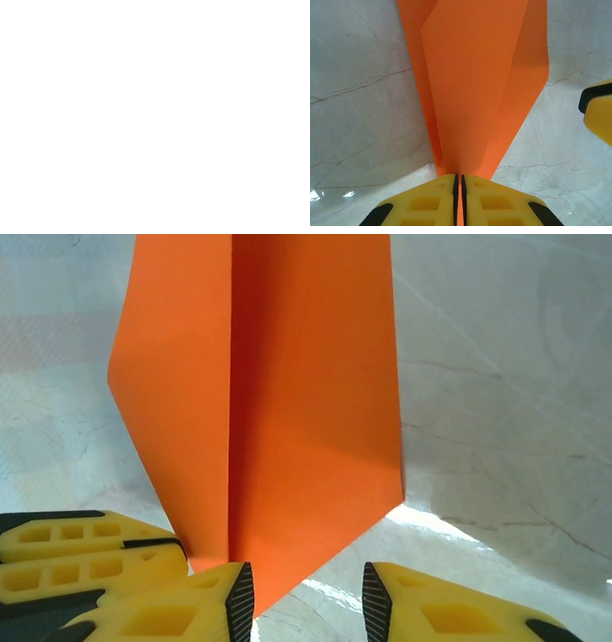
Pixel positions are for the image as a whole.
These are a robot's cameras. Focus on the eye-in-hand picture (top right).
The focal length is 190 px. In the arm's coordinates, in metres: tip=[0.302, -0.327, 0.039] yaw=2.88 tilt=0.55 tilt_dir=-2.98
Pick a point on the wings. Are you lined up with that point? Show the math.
Wings: pixel (475, 70)
Going straight down, the gripper lands at: (447, 170)
Gap right in the picture: about 0.020 m
Gap up in the picture: about 0.055 m
Picture right, in the arm's axes = (cos(yaw), sin(yaw)) = (cos(2.88), sin(2.88)) = (-0.966, 0.259)
Picture up, in the arm's axes = (-sin(yaw), cos(yaw)) = (-0.259, -0.966)
Move = gap right * picture right + gap up * picture up = 0.020 * (-0.966, 0.259) + 0.055 * (-0.259, -0.966) = (-0.034, -0.048) m
New position = tip + move = (0.302, -0.327) + (-0.034, -0.048) = (0.268, -0.375) m
Distance to move = sqrt((-0.034)^2 + (-0.048)^2) = 0.059 m
Lined up (within 0.02 m)? 0.059 >= 0.02, so no
